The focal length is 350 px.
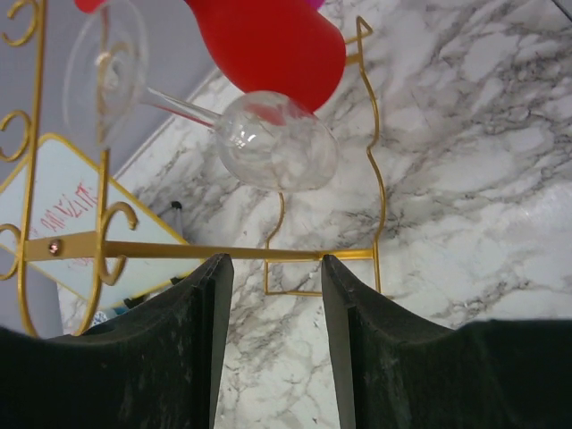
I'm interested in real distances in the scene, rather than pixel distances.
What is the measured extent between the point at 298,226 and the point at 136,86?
1.187ft

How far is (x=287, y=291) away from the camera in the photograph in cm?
49.2

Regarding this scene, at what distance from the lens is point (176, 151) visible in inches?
26.34

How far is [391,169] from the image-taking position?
1.395 ft

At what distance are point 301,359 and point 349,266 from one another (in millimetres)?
145

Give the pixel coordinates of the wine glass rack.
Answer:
(213,250)

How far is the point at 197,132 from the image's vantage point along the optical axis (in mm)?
639

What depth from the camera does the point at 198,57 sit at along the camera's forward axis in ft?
1.982

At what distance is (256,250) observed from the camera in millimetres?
316

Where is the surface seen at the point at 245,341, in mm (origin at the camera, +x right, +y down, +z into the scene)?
(-66, 190, 532)

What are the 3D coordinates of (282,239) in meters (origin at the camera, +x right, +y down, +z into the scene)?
(-0.008, 0.032, 0.509)

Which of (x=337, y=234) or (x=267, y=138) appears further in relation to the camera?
(x=337, y=234)

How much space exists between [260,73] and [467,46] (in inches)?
10.87

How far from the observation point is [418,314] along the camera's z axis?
39.2 centimetres

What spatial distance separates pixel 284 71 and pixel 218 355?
199 millimetres

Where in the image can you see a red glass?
(269,46)

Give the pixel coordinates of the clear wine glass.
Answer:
[273,144]

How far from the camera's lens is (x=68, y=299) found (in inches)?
34.23

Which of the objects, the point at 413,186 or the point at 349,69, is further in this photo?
the point at 349,69

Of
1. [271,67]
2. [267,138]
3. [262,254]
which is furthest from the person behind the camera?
[262,254]
